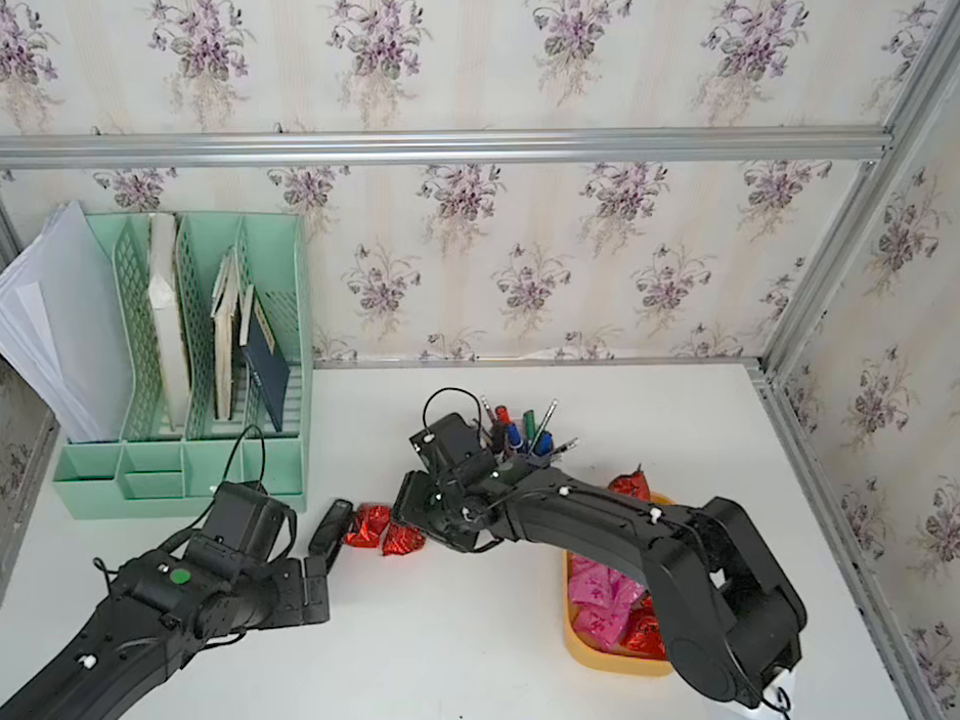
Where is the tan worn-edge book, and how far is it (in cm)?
(223, 310), 100.0 cm
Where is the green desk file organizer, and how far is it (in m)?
(213, 319), 0.999 m
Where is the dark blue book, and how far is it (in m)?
(265, 360), 1.115 m
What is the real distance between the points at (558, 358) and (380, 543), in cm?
49.2
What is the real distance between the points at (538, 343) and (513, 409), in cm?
31.3
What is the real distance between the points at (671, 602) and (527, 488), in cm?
19.2
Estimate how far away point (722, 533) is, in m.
0.559
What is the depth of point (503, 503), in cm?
70.9
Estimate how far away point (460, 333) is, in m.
1.246
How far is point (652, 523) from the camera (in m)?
0.588
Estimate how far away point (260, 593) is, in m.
0.684
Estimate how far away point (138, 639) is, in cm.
52.0
